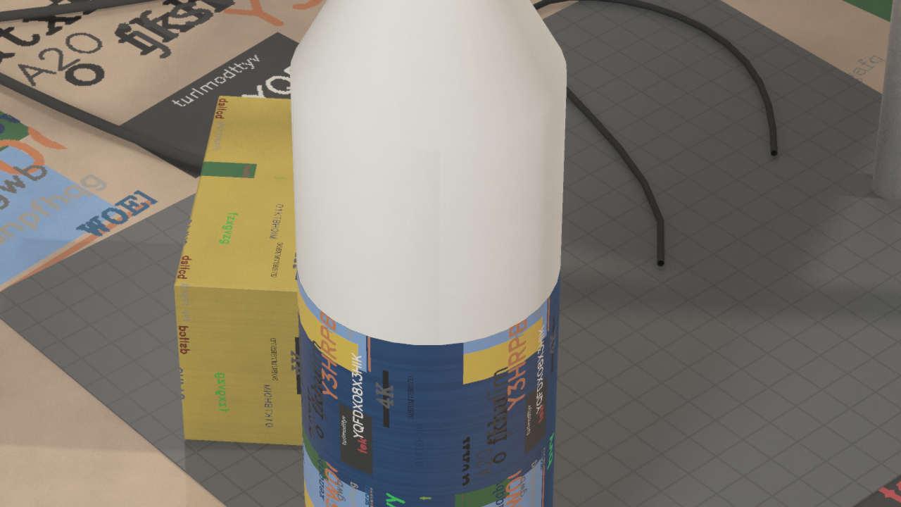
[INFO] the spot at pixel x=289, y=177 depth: 1.2 metres
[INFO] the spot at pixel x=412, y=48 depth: 0.9 metres
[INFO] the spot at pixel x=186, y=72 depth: 1.4 metres
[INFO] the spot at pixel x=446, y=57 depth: 0.9 metres
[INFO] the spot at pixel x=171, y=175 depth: 1.3 metres
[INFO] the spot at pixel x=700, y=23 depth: 1.4 metres
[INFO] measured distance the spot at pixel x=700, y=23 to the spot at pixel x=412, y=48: 0.5 metres
